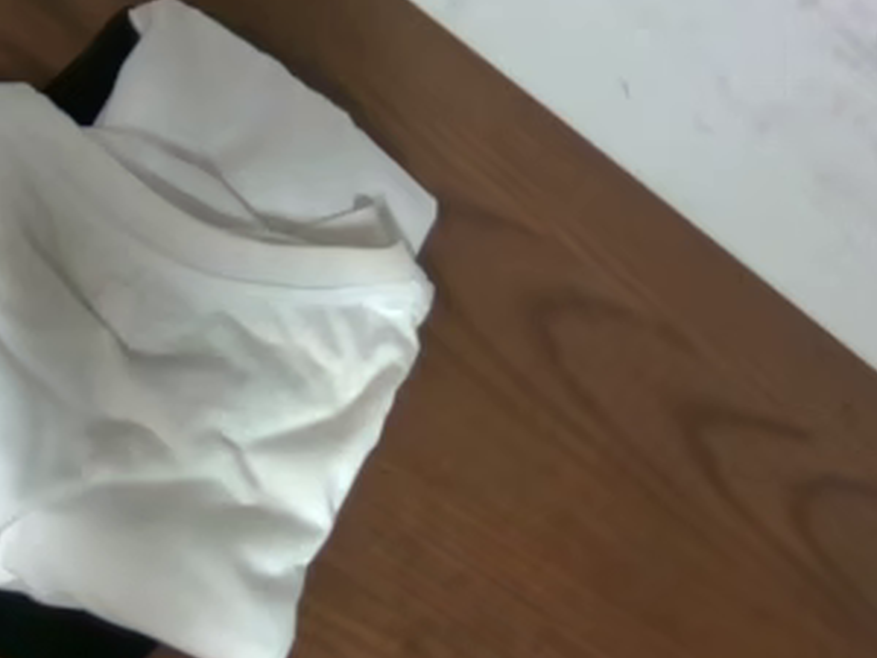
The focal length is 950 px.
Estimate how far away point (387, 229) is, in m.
0.375
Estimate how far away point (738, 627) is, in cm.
52.5
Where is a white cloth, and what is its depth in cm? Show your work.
Location: (133, 361)
Edges: (33, 598), (226, 37)
Size in the image = sqrt((226 - 33)^2 + (598 - 37)^2) = 593 px
Real size ≈ 21.9 cm
Distance = focal length * real size / size in the image = 950 * 21.9 / 593 = 35.1 cm
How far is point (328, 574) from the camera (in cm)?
42.5
